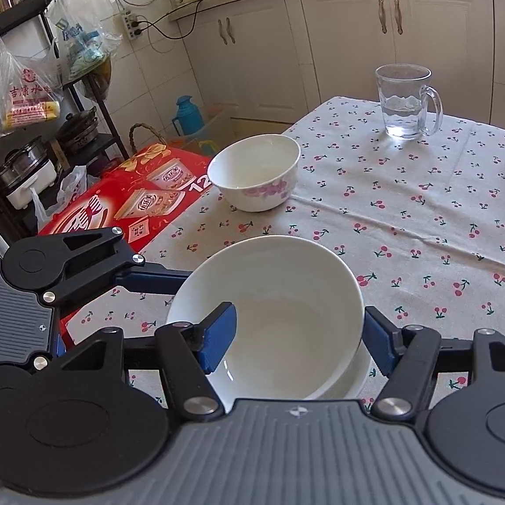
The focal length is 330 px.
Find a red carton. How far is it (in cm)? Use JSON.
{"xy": [133, 193], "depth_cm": 53.7}
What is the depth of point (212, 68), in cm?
161.0
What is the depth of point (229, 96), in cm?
169.7
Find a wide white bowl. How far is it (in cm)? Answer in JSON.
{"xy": [278, 311], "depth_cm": 17.5}
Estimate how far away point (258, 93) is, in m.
1.568
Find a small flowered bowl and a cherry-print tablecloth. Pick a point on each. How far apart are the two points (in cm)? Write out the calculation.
Small flowered bowl: at (256, 171), depth: about 40.8 cm
Cherry-print tablecloth: at (441, 223), depth: about 31.8 cm
Difference in the image plane: about 21.3 cm
Depth difference = 40.8 - 31.8 = 9.0 cm
Total distance = sqrt(difference in the image plane^2 + depth difference^2) = sqrt(21.3^2 + 9.0^2) = 23.1 cm
